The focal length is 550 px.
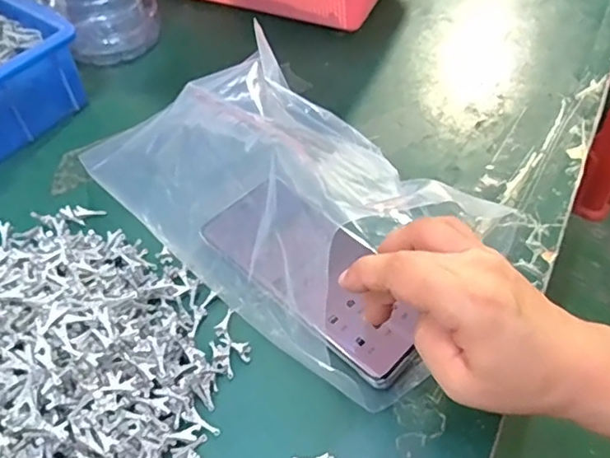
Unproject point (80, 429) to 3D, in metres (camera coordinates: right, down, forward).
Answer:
(-0.113, 0.101, 0.277)

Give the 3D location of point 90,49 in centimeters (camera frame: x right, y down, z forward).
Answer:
(-20.4, -17.0, 52.4)

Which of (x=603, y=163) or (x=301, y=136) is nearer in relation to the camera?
(x=301, y=136)

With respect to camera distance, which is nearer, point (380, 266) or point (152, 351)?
point (380, 266)

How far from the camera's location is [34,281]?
0.322 meters

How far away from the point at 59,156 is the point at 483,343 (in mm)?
362

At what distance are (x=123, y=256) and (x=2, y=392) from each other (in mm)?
116

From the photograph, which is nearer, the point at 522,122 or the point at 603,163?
the point at 522,122

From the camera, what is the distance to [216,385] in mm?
322

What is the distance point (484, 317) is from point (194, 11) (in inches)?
18.39

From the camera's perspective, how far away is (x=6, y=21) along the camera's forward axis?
1.497ft

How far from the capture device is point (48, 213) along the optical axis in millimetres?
404

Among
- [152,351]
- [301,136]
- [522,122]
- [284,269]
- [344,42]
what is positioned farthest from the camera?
[344,42]

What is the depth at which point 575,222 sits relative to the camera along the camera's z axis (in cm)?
129.8

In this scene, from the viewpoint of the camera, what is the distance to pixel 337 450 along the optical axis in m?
0.299

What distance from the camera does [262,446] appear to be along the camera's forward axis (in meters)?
0.302

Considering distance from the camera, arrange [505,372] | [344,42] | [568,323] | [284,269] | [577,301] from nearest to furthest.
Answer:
[505,372] < [568,323] < [284,269] < [344,42] < [577,301]

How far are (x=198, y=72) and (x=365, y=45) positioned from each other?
0.538ft

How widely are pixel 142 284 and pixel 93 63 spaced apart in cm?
26.6

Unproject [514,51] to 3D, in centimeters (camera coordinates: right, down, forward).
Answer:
(19.4, -16.4, 50.8)

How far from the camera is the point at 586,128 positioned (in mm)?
454

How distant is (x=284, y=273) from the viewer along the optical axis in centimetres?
35.3

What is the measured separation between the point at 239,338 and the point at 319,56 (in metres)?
0.301
